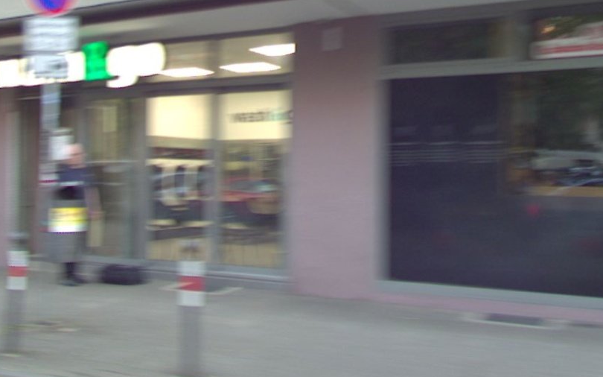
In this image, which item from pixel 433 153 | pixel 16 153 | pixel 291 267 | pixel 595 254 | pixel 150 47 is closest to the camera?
pixel 595 254

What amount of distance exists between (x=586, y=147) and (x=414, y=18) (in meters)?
6.92

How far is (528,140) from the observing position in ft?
23.6

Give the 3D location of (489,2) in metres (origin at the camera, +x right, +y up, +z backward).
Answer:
(1.83, 1.77, -7.36)

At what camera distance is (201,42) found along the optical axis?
9.46m

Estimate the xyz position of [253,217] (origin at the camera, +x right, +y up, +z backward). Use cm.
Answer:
(-60, -33, -902)

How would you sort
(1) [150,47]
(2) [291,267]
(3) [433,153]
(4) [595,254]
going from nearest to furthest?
(4) [595,254] → (3) [433,153] → (1) [150,47] → (2) [291,267]

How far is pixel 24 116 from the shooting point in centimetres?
1037

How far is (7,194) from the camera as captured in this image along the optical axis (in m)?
10.3

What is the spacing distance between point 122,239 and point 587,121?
8347 millimetres

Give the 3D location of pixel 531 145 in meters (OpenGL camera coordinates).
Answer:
(2.17, 0.40, -7.25)

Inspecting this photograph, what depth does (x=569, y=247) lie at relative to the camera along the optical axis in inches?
280

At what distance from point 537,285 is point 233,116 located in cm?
842

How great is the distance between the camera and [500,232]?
7.37 meters

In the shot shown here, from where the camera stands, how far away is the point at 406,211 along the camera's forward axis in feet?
25.5

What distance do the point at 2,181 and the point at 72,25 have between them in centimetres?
449

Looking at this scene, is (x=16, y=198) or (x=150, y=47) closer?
(x=150, y=47)

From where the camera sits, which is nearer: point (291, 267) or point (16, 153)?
point (291, 267)

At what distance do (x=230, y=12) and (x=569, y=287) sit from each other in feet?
13.9

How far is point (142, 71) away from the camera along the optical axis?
8.62m

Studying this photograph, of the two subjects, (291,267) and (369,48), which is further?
(291,267)

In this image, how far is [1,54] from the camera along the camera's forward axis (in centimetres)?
1016

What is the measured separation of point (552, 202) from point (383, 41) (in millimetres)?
2290
